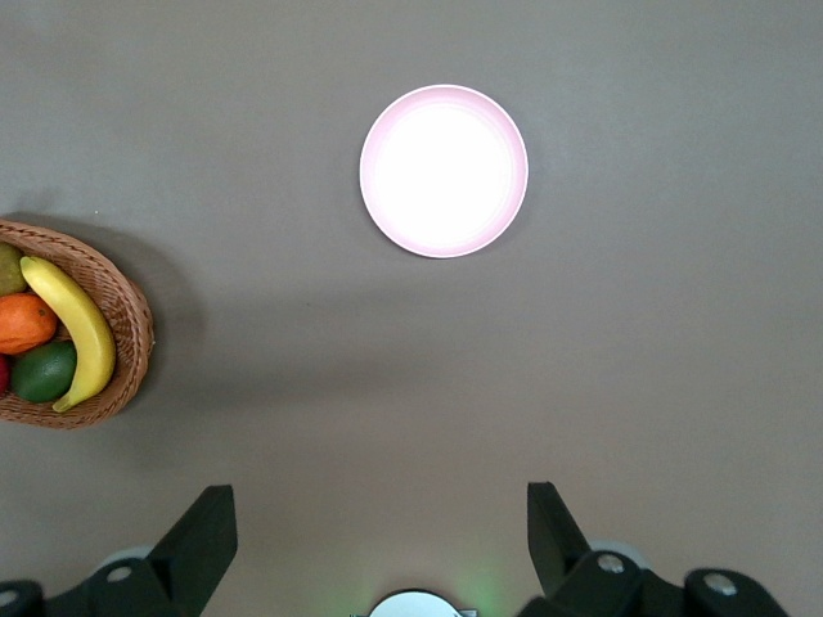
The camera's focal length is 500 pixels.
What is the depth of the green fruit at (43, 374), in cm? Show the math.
True size ≈ 6.6 cm
Edge pixels: (39, 347), (48, 400)
Size in the image = √((48 - 39)² + (400 - 347)²) = 54 px
Depth = focal length × true size / size in the image = 500 × 6.6 / 54 = 61.1 cm
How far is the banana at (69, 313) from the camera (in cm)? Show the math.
True size ≈ 16.4 cm
Edge pixels: (59, 267), (88, 398)
Size in the image = √((88 - 59)² + (398 - 267)²) = 134 px
Depth = focal length × true size / size in the image = 500 × 16.4 / 134 = 61.2 cm
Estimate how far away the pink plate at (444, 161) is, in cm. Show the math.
True size ≈ 19.6 cm
Edge pixels: (383, 231), (504, 110)
Size in the image = √((504 - 383)² + (231 - 110)²) = 171 px
Depth = focal length × true size / size in the image = 500 × 19.6 / 171 = 57.3 cm
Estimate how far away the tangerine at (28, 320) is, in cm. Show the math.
True size ≈ 6.7 cm
Edge pixels: (28, 293), (28, 348)
Size in the image = 348 - 293 = 55 px
Depth = focal length × true size / size in the image = 500 × 6.7 / 55 = 60.9 cm
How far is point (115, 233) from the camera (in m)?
0.627
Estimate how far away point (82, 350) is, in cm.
60.0
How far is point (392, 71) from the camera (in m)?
0.581
